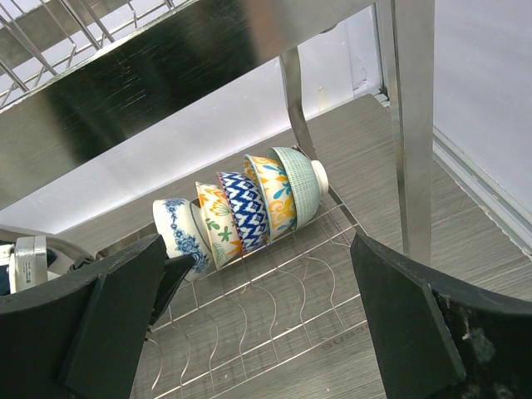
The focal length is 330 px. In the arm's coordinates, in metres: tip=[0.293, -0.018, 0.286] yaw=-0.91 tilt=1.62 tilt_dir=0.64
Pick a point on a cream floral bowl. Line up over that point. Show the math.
Cream floral bowl: at (267, 172)
Spot straight below the gripper: (356, 389)
Offset right in the image ≈ -0.041 m
Offset up in the image ≈ 0.199 m
Image right, in the arm's axes = (cos(yaw), sin(yaw)) = (cos(-0.91), sin(-0.91)) = (0.614, -0.790)
Image up, in the arm's axes = (-sin(yaw), cos(yaw)) = (0.790, 0.614)
Move = offset right × image right + offset up × image up = -0.041 × (0.614, -0.790) + 0.199 × (0.790, 0.614) = (0.132, 0.155) m
New position = tip + move = (0.293, -0.018) + (0.132, 0.155) = (0.425, 0.137) m
Length of the move = √(0.132² + 0.155²) = 0.204 m
Lined up to begin with (within 0.02 m)? 0.204 ≥ 0.02, so no
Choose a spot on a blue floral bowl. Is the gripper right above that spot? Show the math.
Blue floral bowl: at (179, 224)
Spot straight below the gripper: (356, 389)
Offset right in the image ≈ -0.154 m
Offset up in the image ≈ 0.157 m
Image right, in the arm's axes = (cos(yaw), sin(yaw)) = (cos(-0.91), sin(-0.91)) = (0.614, -0.790)
Image up, in the arm's axes = (-sin(yaw), cos(yaw)) = (0.790, 0.614)
Move = offset right × image right + offset up × image up = -0.154 × (0.614, -0.790) + 0.157 × (0.790, 0.614) = (0.029, 0.218) m
New position = tip + move = (0.293, -0.018) + (0.029, 0.218) = (0.322, 0.200) m
Length of the move = √(0.029² + 0.218²) = 0.220 m
Lined up (within 0.02 m)? 0.220 ≥ 0.02, so no
